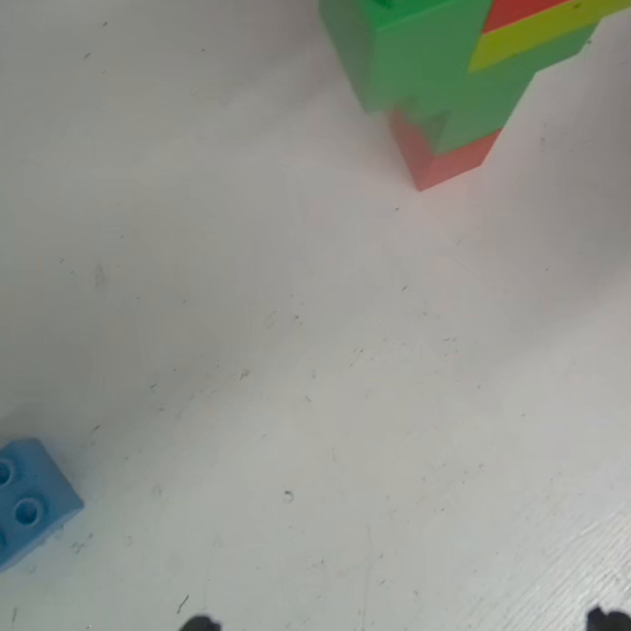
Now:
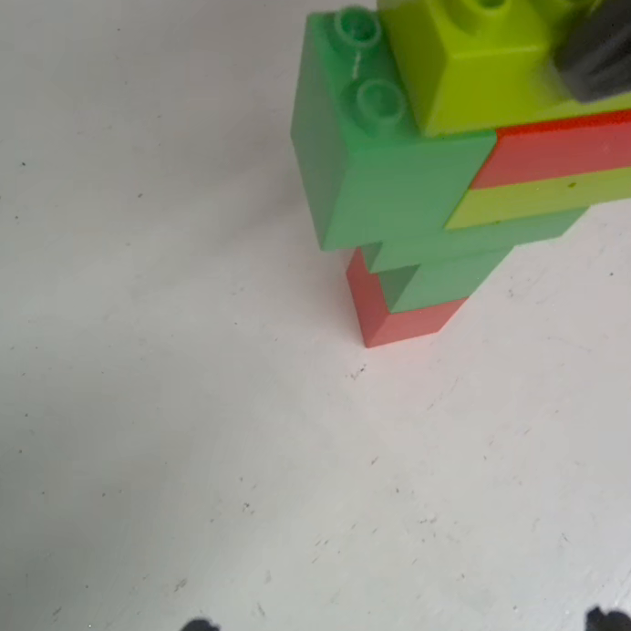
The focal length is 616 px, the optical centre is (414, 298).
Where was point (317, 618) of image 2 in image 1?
[353, 408]
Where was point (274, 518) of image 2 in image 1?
[319, 328]
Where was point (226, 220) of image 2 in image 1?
[278, 71]
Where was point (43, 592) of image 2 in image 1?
[142, 370]
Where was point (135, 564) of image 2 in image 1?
[209, 356]
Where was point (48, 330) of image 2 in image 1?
[134, 168]
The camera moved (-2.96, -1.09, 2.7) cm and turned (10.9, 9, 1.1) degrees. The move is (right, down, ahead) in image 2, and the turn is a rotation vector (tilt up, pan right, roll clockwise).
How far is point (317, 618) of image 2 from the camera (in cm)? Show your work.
In image 1: (353, 408)
Lens distortion: small, but non-square pixels can throw off triangulation
Estimated depth: about 20.6 cm
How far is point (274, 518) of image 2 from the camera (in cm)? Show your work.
In image 1: (319, 328)
Lens distortion: small, but non-square pixels can throw off triangulation
Estimated depth: about 21.3 cm
